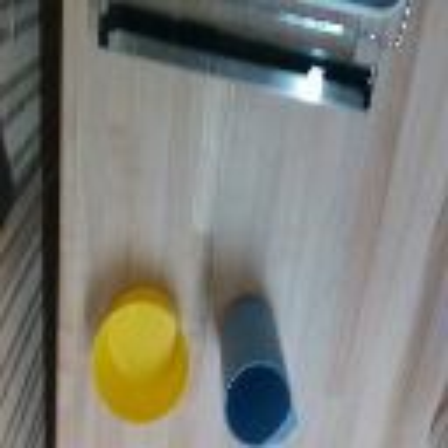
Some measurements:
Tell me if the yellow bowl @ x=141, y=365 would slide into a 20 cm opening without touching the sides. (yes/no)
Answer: yes
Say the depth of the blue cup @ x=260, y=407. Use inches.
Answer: 19.9 in
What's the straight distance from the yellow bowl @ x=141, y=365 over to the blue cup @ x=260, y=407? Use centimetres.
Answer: 15.7 cm
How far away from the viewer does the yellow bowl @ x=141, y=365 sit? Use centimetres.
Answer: 55.3 cm
